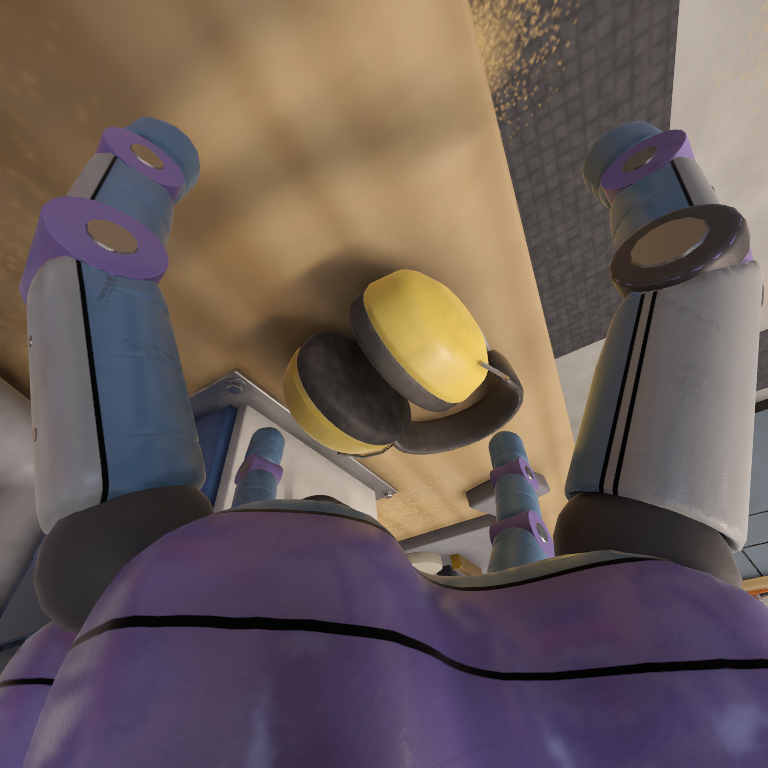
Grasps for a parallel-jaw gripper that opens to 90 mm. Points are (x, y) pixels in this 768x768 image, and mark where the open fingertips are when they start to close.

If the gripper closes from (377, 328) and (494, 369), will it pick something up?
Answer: No

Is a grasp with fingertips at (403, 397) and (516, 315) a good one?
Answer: Yes

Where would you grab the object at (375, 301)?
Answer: [[365, 375], [499, 290]]

